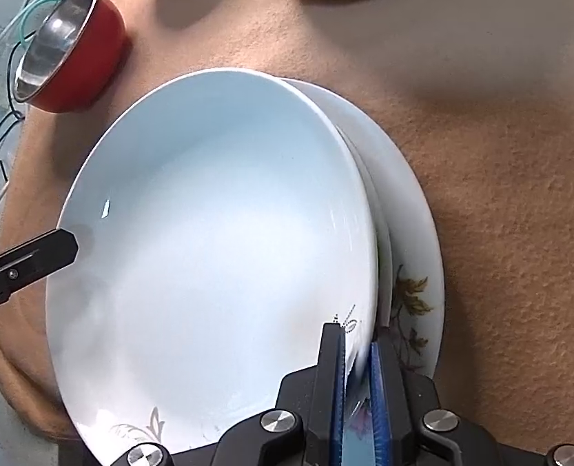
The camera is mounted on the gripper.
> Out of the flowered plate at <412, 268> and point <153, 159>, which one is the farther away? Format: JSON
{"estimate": "point <153, 159>"}
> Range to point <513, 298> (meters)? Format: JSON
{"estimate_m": 0.14}
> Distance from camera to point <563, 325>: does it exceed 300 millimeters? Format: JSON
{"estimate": false}
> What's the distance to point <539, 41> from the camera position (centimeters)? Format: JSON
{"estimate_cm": 15}
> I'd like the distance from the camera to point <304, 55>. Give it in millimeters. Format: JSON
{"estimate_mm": 206}
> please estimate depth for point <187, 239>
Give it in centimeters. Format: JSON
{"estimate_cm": 19}
